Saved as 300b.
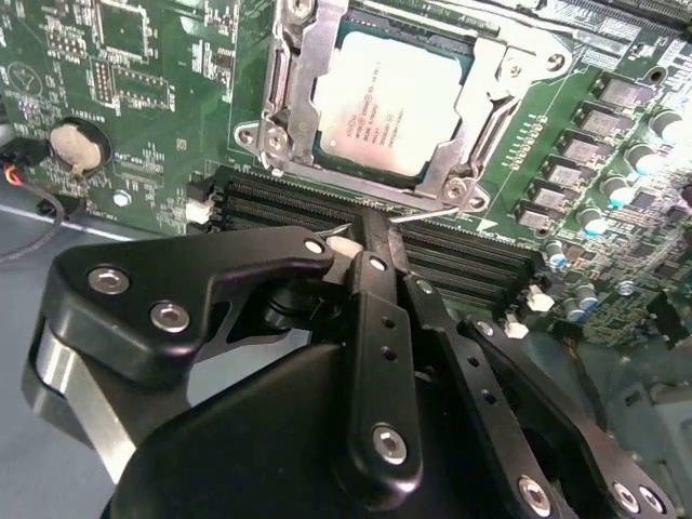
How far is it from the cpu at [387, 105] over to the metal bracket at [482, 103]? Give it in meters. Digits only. 0.032
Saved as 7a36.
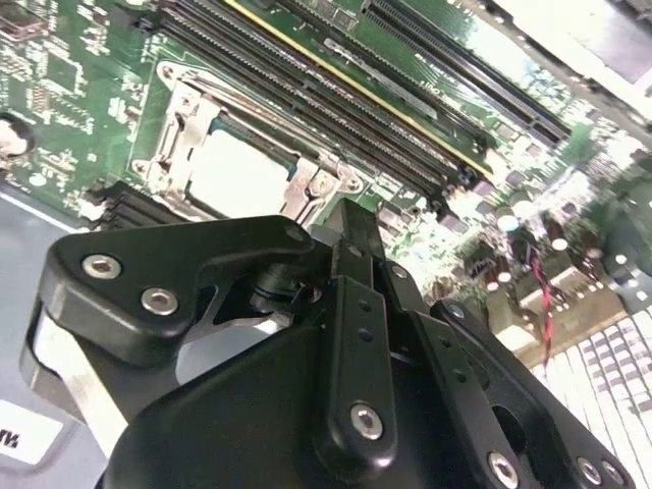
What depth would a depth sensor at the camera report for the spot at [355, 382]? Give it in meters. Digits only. 0.069
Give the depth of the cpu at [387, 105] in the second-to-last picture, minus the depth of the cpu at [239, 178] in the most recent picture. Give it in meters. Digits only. -0.049
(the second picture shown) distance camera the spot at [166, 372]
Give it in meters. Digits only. 0.072
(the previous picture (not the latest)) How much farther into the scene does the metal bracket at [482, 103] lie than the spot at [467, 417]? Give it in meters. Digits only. 0.063
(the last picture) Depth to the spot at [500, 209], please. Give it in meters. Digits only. 0.184
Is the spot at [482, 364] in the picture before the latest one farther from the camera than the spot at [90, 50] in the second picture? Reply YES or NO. NO.
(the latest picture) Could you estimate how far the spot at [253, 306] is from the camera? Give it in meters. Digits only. 0.108
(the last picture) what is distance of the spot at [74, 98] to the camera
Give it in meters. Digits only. 0.191
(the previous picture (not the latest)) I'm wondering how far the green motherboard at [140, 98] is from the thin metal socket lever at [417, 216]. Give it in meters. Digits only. 0.118
